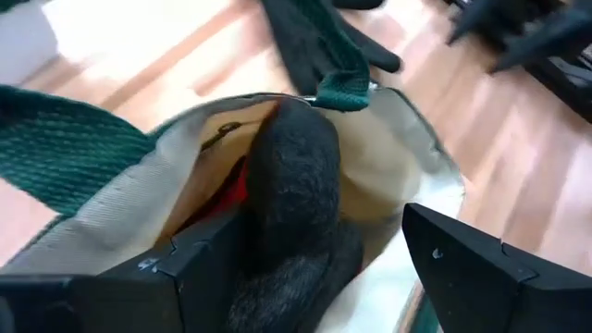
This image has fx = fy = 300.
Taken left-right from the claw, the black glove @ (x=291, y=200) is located 1.2 cm to the left.
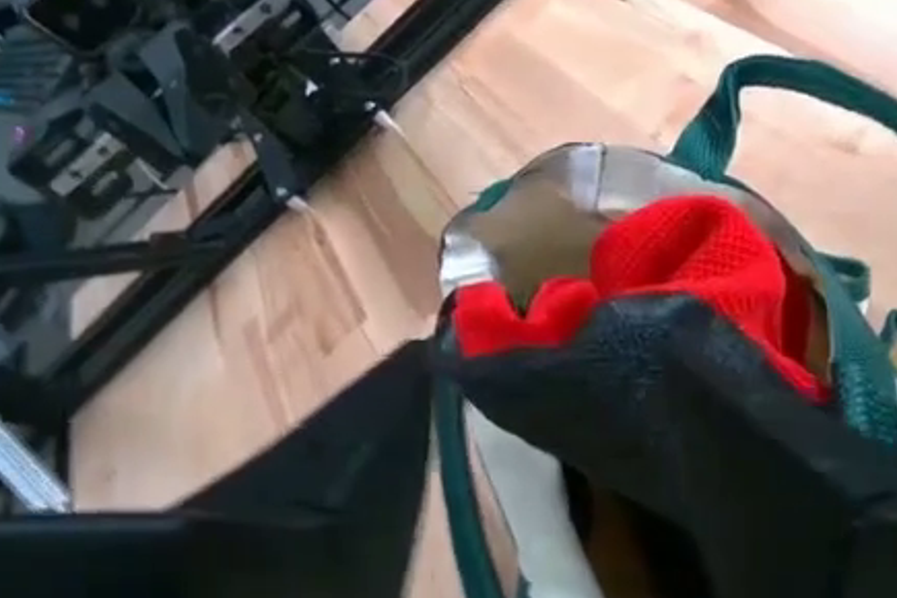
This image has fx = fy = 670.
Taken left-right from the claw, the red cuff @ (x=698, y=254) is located 3.7 cm to the right.
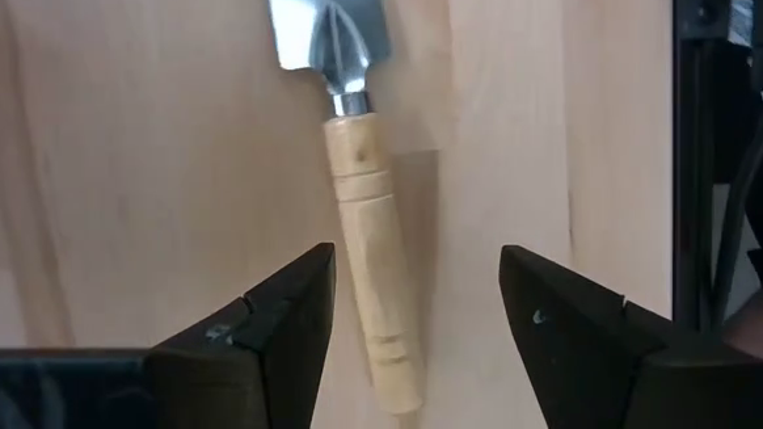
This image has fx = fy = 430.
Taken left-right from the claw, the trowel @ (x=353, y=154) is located 1.9 cm to the left.
